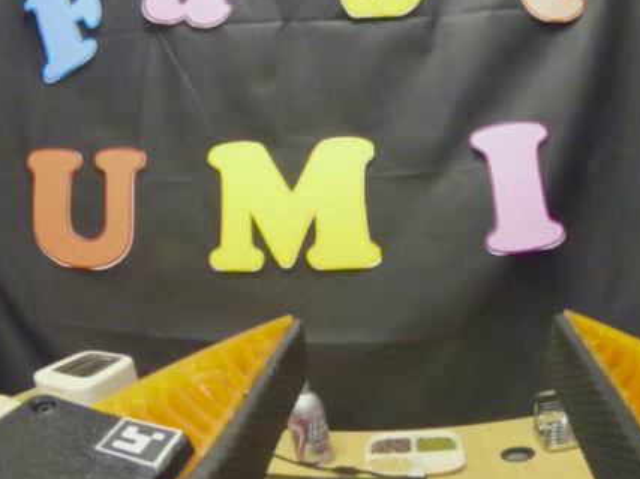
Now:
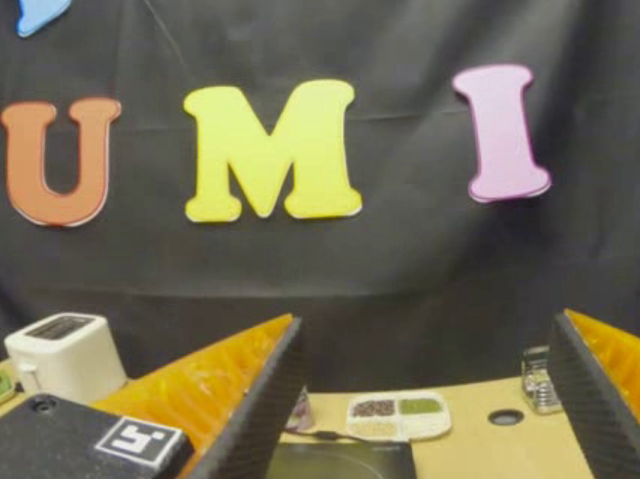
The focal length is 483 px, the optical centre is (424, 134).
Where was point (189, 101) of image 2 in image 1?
[213, 154]
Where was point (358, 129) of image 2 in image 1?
[379, 185]
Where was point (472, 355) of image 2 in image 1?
[487, 397]
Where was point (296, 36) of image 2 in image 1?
[317, 93]
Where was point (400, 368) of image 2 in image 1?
[418, 409]
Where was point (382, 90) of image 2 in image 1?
[402, 147]
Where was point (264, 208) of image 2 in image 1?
[286, 260]
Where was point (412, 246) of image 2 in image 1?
[431, 296]
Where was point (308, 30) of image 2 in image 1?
[329, 87]
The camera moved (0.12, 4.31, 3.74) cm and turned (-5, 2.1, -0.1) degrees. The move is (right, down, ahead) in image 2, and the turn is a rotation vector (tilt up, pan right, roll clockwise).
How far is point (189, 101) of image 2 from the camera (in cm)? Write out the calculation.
Same point in image 1: (213, 154)
Lens distortion: too large to triangulate
Depth ≈ 94.4 cm
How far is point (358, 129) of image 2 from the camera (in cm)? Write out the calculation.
Same point in image 1: (379, 185)
Lens distortion: too large to triangulate
Depth ≈ 97.5 cm
